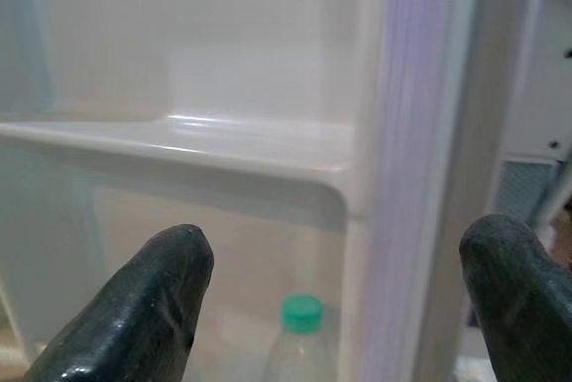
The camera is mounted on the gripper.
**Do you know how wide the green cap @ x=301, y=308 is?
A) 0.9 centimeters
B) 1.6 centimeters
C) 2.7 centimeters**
C

